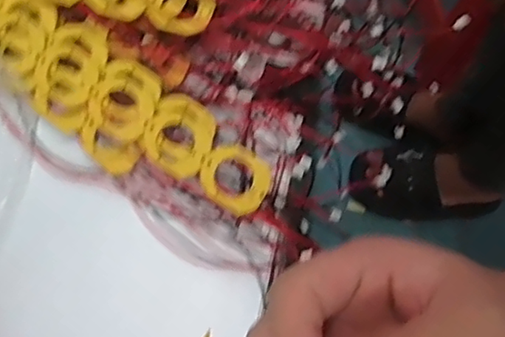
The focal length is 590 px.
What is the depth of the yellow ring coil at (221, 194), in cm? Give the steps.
Endpoints: (205, 159), (265, 199)
True size ≈ 4.0 cm
Size in the image = √((265 − 205)² + (199 − 159)²) = 72 px
Depth = focal length × true size ÷ size in the image = 590 × 4.0 ÷ 72 = 32.8 cm
